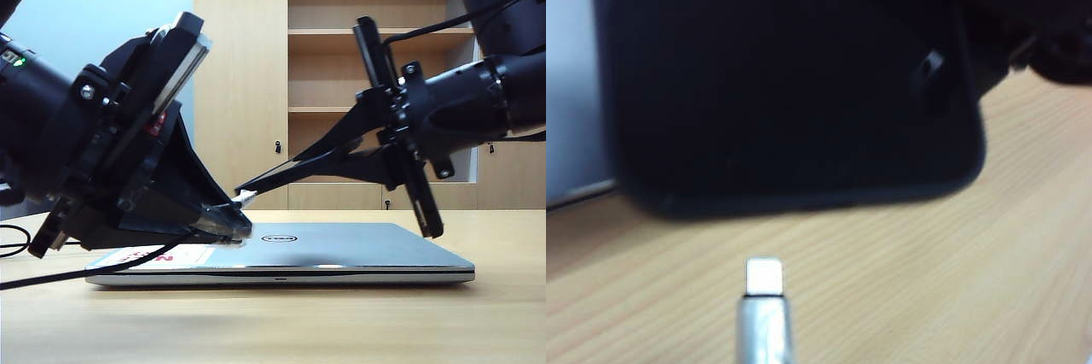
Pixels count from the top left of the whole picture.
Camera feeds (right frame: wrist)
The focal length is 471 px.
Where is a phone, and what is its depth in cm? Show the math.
Pixel: (789, 100)
Opposite edges: (603, 104), (971, 83)
Apparent size = √((971 - 603)² + (104 - 83)²) = 369 px
True size ≈ 7.7 cm
Depth = focal length · true size / apparent size = 471 · 7.7 / 369 = 9.8 cm
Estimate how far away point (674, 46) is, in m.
0.084
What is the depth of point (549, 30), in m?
0.160
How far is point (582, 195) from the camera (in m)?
0.147
